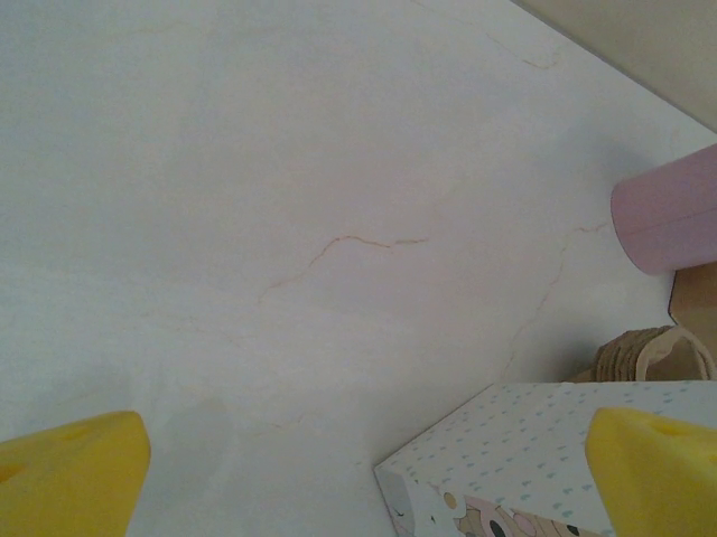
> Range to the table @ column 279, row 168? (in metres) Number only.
0.263
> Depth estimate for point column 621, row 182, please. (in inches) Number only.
17.9
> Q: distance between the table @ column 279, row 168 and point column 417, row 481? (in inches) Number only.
7.3
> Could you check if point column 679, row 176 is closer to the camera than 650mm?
Yep.
